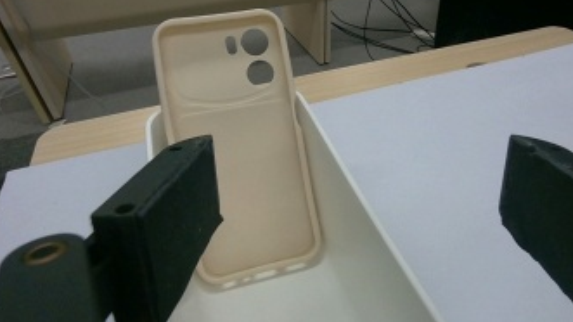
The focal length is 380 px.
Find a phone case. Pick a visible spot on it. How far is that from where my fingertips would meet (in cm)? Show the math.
Where the fingertips would meet: at (362, 155), depth ≈ 11.4 cm
Phone case: at (239, 137), depth ≈ 24.7 cm
Forward = object depth − fingertip depth = 24.7 − 11.4 = 13.3 cm
Right of the fingertips ≈ -6.9 cm
Down from the fingertips ≈ -0.3 cm
Straight-line distance = √(forward² + right² + down²) = √(13.3² + (-6.9)² + (-0.3)²) = 15.0 cm
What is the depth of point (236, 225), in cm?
24.6
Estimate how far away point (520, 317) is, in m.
0.232
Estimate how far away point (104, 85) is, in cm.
175.4
